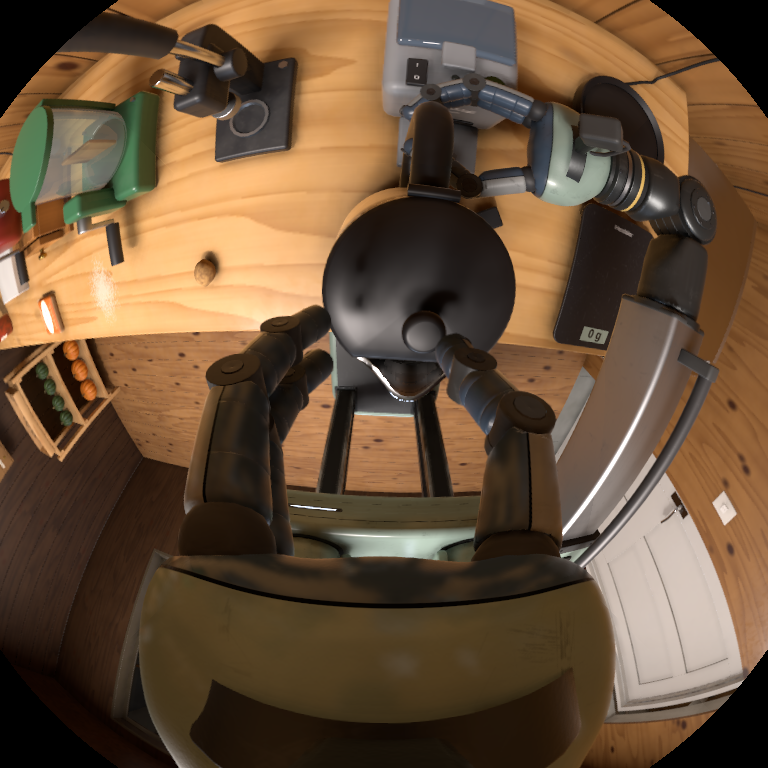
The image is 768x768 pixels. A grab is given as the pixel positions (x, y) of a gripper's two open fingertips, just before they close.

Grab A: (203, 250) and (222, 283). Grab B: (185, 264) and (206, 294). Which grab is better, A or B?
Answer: A

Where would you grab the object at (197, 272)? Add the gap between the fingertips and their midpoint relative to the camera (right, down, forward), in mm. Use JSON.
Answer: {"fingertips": [[195, 249], [225, 289]], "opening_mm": 77, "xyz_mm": [-242, -160, 317]}

